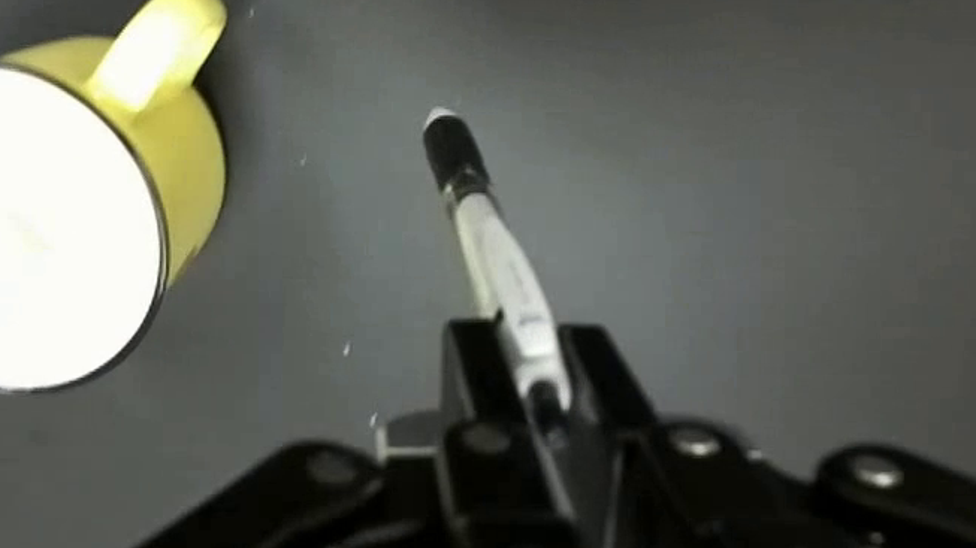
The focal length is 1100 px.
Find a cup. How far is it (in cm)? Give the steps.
Pixel: (35, 157)
Edges: (8, 54), (116, 363)
Size in pixels = √((116 - 8)² + (363 - 54)²) = 327 px
Physical size ≈ 8.9 cm
Distance from the camera = focal length · physical size / size in pixels = 1100 · 8.9 / 327 = 29.9 cm
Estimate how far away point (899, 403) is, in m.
0.368
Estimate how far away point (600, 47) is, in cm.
34.3
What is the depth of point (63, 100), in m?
0.285
